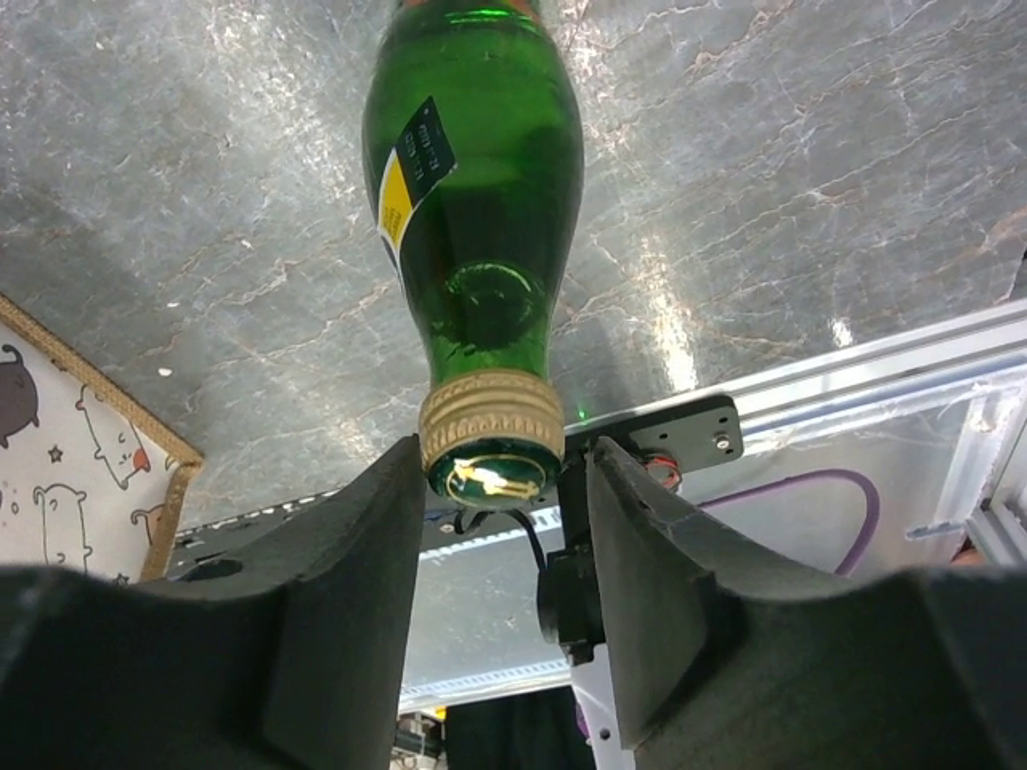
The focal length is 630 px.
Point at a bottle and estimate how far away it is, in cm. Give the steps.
Position in the image: (472, 121)
Edges: (390, 253), (567, 253)
Span in the image = 567 - 390 = 177 px
Actual span ~ 4.3 cm
Depth = focal length * actual span / span in the image = 630 * 4.3 / 177 = 15.3 cm
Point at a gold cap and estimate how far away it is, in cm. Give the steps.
Position in the image: (490, 401)
Edges: (420, 423), (560, 410)
Span in the image = sqrt((560 - 420)**2 + (423 - 410)**2) = 141 px
Actual span ~ 2.7 cm
Depth = focal length * actual span / span in the image = 630 * 2.7 / 141 = 12.1 cm
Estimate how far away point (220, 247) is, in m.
0.293
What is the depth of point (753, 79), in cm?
25.1
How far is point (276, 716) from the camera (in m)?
0.063
